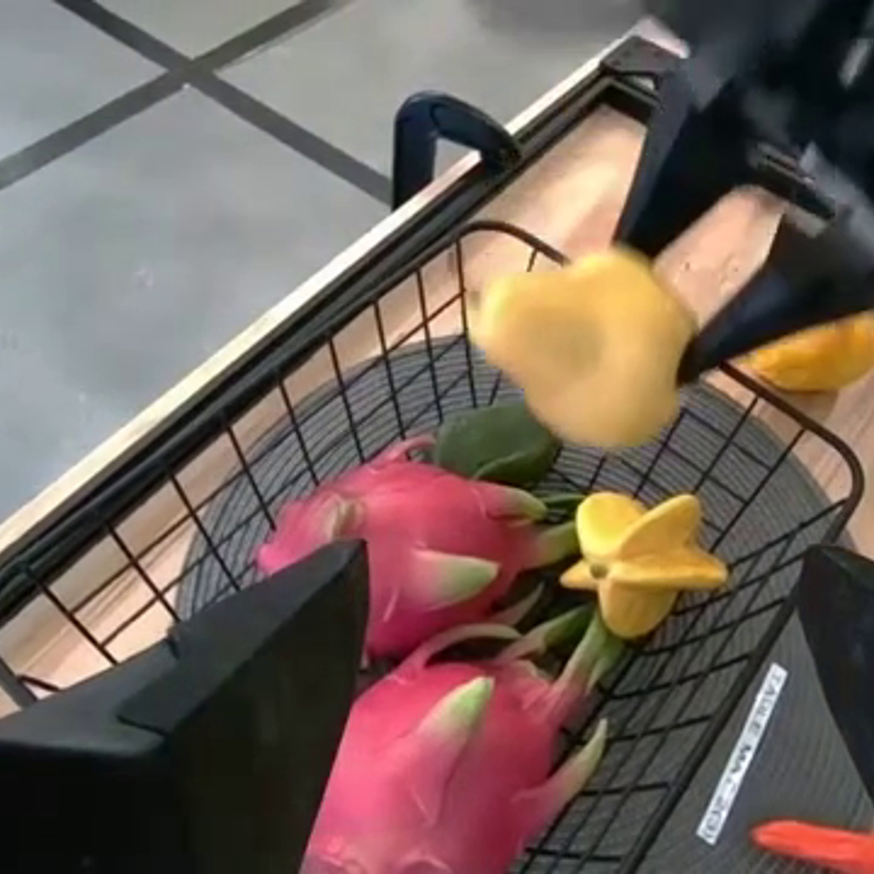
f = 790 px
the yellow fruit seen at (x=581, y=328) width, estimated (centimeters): 6.1
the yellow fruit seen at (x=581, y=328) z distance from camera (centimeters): 26.5
